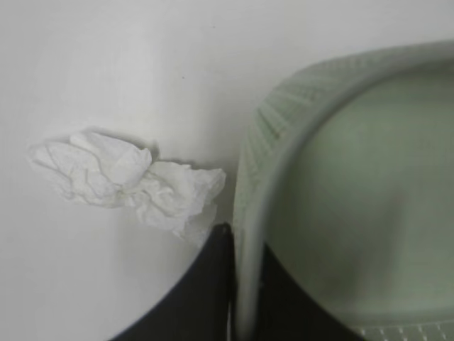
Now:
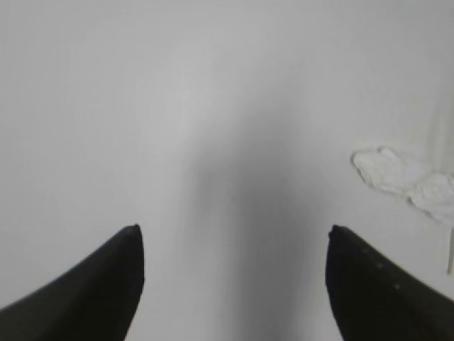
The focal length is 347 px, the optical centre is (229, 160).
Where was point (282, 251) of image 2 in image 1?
out of view
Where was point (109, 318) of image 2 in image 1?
on the gripper
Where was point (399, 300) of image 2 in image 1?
on the gripper
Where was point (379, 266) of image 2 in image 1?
on the gripper
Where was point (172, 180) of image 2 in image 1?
out of view
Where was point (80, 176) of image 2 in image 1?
out of view
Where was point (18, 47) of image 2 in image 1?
out of view
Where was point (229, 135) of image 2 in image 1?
out of view
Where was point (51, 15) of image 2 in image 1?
out of view
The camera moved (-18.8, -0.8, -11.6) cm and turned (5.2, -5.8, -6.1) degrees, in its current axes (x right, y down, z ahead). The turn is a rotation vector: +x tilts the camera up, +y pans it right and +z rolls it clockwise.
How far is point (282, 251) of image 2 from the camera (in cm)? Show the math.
Match in image 1: out of view, so can't triangulate
Depth ~ 32.0 cm
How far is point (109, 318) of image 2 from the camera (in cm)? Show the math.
Match in image 1: it moves with the camera, so can't triangulate
Depth ~ 9.1 cm
